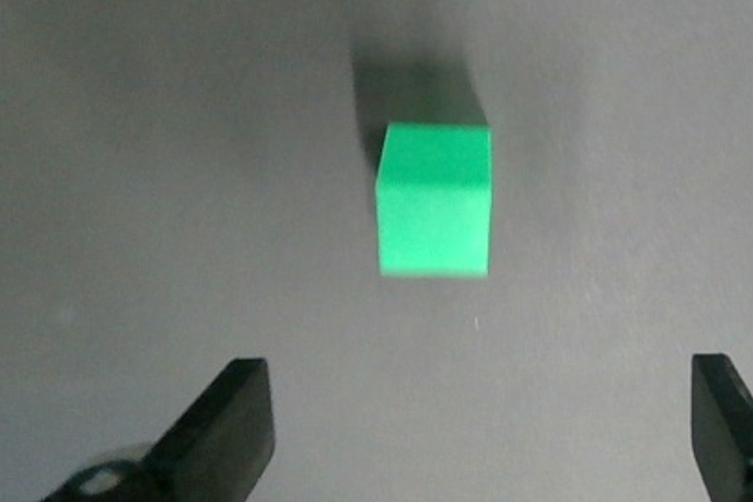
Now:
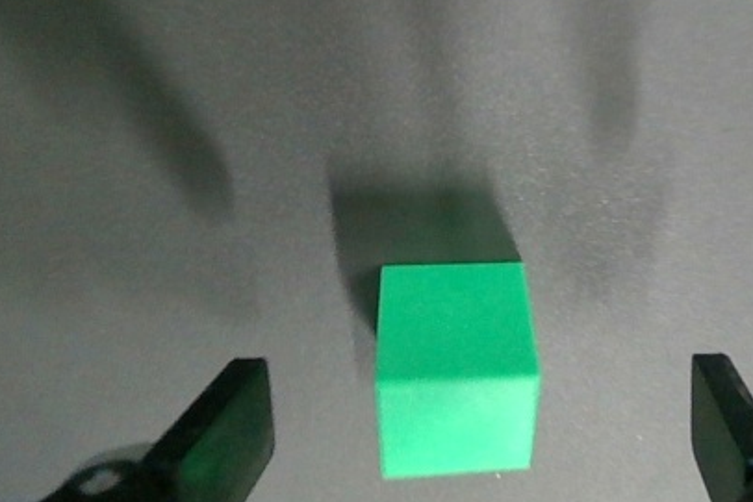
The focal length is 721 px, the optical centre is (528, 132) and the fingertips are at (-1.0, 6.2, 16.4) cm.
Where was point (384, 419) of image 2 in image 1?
[383, 219]
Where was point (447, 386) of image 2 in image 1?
[428, 192]
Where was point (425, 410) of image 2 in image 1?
[412, 212]
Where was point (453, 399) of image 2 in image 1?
[432, 204]
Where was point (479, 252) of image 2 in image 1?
[457, 117]
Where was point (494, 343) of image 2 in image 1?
[464, 170]
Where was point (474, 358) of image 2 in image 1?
[449, 176]
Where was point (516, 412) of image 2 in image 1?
[477, 218]
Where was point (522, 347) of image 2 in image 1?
[483, 172]
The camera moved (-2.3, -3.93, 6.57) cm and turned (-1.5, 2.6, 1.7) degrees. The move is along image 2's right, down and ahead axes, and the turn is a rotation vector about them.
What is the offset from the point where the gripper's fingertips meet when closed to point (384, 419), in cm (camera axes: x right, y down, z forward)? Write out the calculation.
Match in image 1: (383, 219)
Lens distortion: small
Corrected for the turn = (383, 219) rotated by (1.5, -2.6, -1.7) degrees = (351, 205)
Shift in y = 205 - 419 = -214 px
Pixels from centre = 205 - 132 = 73 px
Depth = (focal length * move down - pixels from centre * move ahead) / shift = (721 * (-3.93) - 73 * 6.57) / (-214) = (-2833.53 - 479.61) / (-214) = -3313.14 / (-214) = 15.5 cm
Right of the camera = (x - centre x) * depth / focal length = (384 - 528) * 15.5 / 721 = -3.1 cm
Down from the camera = (y - centre y) * depth / focal length = (419 - 132) * 15.5 / 721 = 6.2 cm
From the fingertips = (right, down, depth) - fingertips = (-3.1, 6.2, 15.5) - (-1.0, 6.2, 16.4) = (-2.1, 0.0, -0.9) cm
Between the fingers? maybe
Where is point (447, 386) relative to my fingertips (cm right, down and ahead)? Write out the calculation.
Match in image 1: (428, 192)
Lens distortion: small
Corrected for the turn = (428, 192) rotated by (1.5, -2.6, -1.7) degrees = (396, 177)
Shift in y = 177 - 386 = -209 px
Pixels from centre = 177 - 132 = 45 px
Depth = (focal length * move down - pixels from centre * move ahead) / shift = (721 * (-3.93) - 45 * 6.57) / (-209) = (-2833.53 - 295.65) / (-209) = -3129.18 / (-209) = 15.0 cm
Right of the camera = (x - centre x) * depth / focal length = (447 - 528) * 15.0 / 721 = -1.7 cm
Down from the camera = (y - centre y) * depth / focal length = (386 - 132) * 15.0 / 721 = 5.3 cm
From the fingertips = (right, down, depth) - fingertips = (-1.7, 5.3, 15.0) - (-1.0, 6.2, 16.4) = (-0.7, -0.9, -1.4) cm
Between the fingers? maybe
